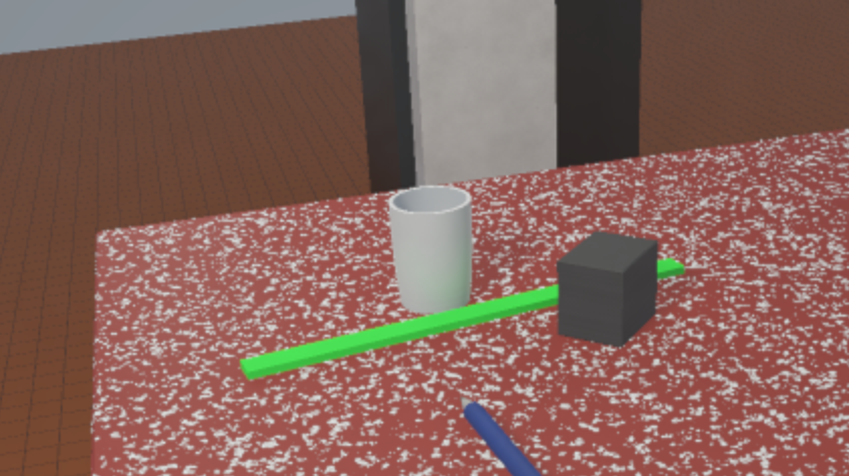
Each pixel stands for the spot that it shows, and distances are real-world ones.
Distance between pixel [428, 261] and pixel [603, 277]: 0.105 m
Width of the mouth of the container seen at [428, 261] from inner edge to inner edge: 0.043 m
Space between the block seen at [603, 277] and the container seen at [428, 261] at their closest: 0.064 m
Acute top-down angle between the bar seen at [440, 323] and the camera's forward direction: 68°
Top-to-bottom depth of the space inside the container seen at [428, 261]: 0.060 m
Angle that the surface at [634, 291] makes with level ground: 90°
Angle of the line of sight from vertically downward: 68°
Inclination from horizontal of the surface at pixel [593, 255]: 1°
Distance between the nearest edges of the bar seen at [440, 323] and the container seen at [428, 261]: 0.007 m
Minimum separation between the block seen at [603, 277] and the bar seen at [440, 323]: 0.008 m
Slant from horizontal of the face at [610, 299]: 90°
